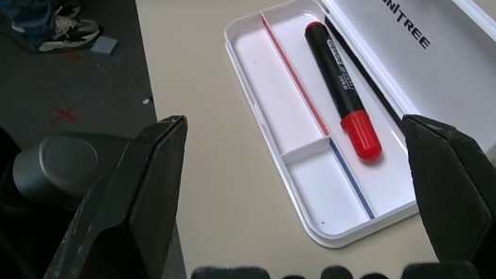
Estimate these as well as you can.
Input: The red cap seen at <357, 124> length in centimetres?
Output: ~3.4 cm
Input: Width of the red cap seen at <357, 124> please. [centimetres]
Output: ~1.6 cm
